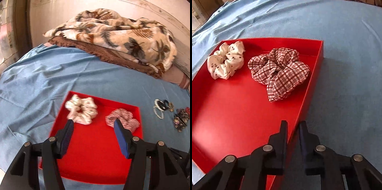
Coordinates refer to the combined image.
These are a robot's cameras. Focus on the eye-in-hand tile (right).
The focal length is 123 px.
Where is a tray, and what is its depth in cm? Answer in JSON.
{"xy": [233, 114], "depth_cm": 16.9}
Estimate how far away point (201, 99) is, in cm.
20.1
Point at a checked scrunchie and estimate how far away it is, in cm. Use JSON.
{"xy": [278, 73], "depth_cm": 14.9}
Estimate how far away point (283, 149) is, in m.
0.08
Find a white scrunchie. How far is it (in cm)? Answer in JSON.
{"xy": [226, 63], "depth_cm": 19.4}
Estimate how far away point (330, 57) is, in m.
0.19
